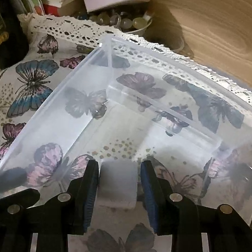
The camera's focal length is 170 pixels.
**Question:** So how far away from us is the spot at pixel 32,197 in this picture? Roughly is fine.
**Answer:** 10 cm

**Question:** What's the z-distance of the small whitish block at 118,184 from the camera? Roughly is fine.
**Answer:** 11 cm

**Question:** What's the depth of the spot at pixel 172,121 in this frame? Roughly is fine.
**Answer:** 18 cm

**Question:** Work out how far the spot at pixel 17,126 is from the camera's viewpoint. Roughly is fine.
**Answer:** 16 cm

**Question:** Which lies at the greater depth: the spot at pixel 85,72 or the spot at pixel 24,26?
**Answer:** the spot at pixel 24,26

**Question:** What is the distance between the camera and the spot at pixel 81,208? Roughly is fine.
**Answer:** 7 cm

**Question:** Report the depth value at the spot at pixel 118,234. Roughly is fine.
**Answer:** 13 cm

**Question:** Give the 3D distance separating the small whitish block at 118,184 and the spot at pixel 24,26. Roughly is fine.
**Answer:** 27 cm

